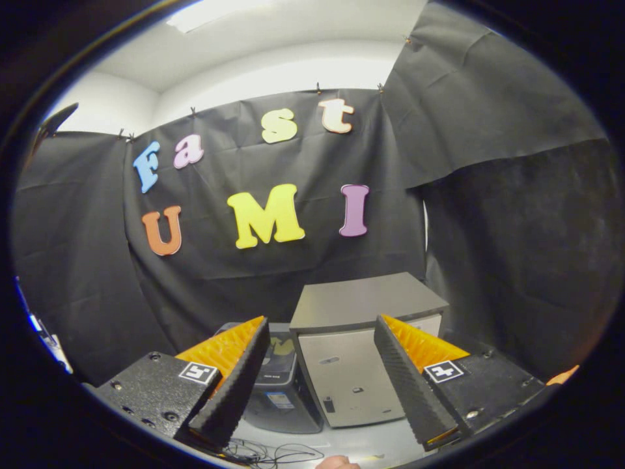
> Please tell me the depth of the point at (338, 225) as seen from the camera. Answer in m. Number only.
0.687
> Please tell me the depth of the point at (403, 204) as seen from the camera. Answer in m. Number only.
0.700
> Please tell me the depth of the point at (209, 298) as seen from the camera. Answer in m. Number only.
0.672
> Please tell me the depth of the point at (230, 320) as seen from the camera. Answer in m. Number only.
0.685
> Please tell me the depth of the point at (377, 167) as seen from the camera. Answer in m. Number only.
0.686
> Please tell me the depth of the point at (420, 169) as seen from the camera. Answer in m. Number only.
0.683
